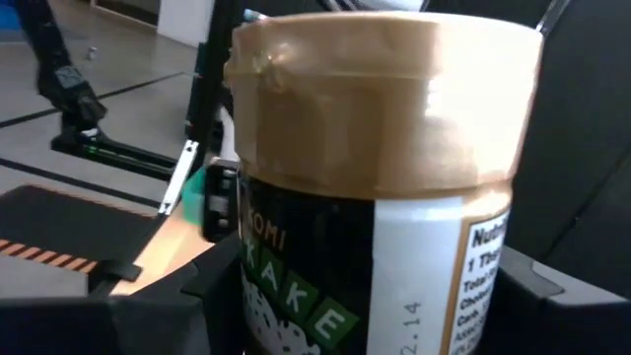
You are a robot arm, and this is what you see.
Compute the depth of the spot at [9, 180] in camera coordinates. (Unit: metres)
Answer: 1.689
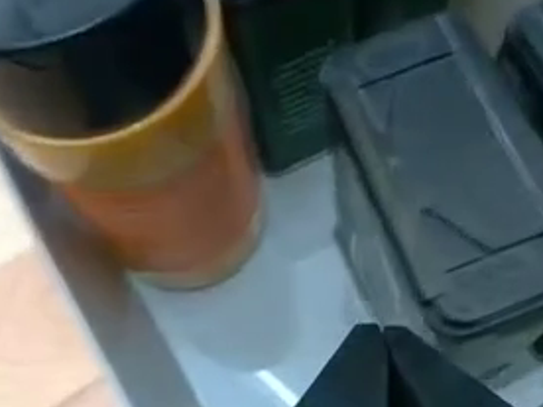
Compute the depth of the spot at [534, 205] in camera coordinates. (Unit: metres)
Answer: 0.102
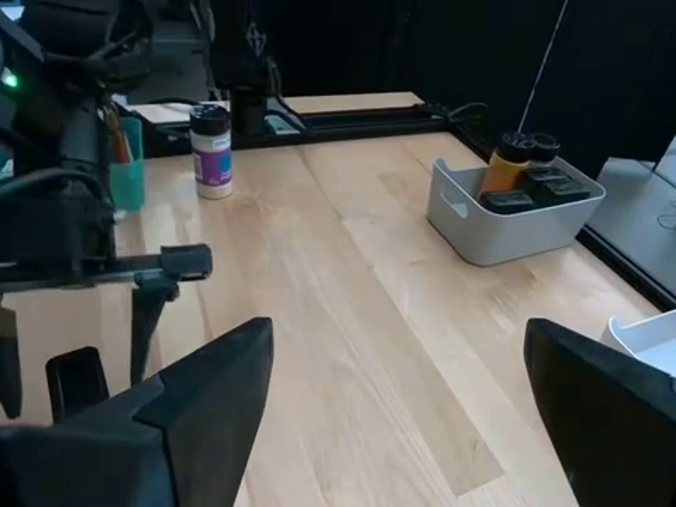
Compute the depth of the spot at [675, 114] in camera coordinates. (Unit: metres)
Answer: 2.572
